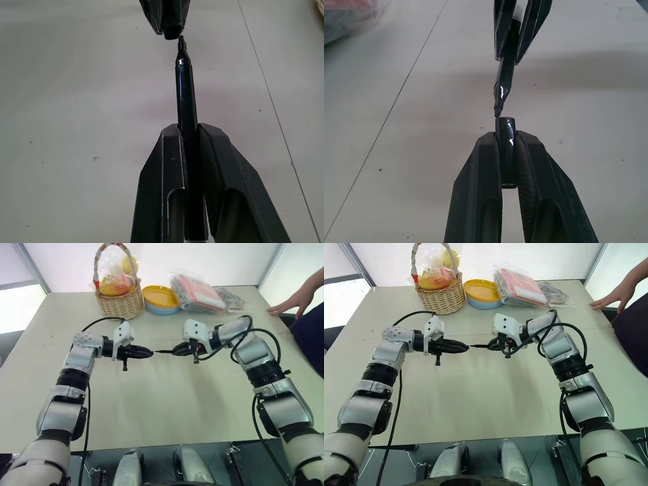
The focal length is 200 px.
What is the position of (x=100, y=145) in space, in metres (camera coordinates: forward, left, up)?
(0.189, 0.058, -0.023)

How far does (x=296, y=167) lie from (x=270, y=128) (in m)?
0.051

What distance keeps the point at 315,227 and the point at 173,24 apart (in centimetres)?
23.8

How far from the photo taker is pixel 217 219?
64 millimetres

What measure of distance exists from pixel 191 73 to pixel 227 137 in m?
0.042

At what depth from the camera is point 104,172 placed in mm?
180

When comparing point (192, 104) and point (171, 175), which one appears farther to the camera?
point (192, 104)

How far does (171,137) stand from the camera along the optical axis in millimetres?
78

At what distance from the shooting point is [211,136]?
76mm

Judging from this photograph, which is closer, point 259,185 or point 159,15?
point 259,185

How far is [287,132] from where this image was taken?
24.2 cm

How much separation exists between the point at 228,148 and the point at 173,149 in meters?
0.019

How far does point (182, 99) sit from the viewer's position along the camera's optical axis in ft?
0.321

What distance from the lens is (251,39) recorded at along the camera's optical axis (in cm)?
29.3

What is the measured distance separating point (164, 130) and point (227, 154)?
0.030 meters

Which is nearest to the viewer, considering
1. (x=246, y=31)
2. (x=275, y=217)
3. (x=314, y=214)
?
(x=275, y=217)

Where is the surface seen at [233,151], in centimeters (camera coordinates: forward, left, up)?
(7.0, -2.5, -1.0)

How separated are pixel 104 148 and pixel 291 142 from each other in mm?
214

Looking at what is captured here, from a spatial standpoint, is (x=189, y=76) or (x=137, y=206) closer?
(x=137, y=206)

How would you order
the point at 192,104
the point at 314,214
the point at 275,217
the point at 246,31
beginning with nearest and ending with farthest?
the point at 275,217
the point at 192,104
the point at 314,214
the point at 246,31

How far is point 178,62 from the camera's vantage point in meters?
0.104

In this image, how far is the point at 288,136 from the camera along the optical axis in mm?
240

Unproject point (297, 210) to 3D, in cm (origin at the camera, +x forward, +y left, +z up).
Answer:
(20.6, -13.9, -9.2)
